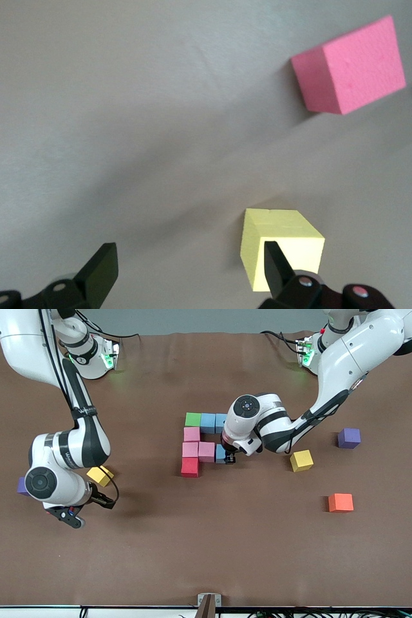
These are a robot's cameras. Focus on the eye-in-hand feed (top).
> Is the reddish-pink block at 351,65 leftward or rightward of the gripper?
Right.
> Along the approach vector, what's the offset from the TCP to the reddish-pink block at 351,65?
0.049 m.
